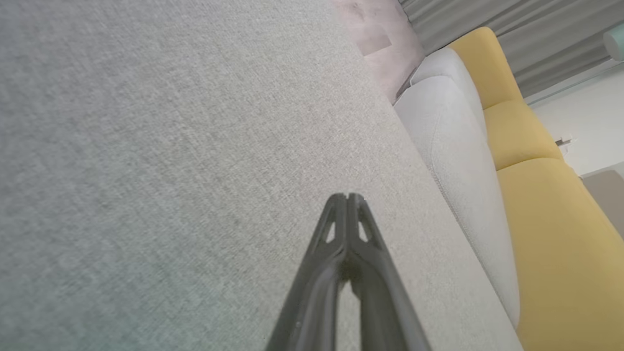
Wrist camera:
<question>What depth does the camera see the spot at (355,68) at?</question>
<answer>357 mm.</answer>
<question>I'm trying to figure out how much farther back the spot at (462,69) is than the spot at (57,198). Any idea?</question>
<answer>1913 mm.</answer>
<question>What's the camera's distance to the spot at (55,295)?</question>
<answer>105 mm.</answer>
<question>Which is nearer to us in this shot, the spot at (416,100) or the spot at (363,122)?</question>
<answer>The spot at (363,122).</answer>
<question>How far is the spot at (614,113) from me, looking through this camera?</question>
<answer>1843 mm.</answer>
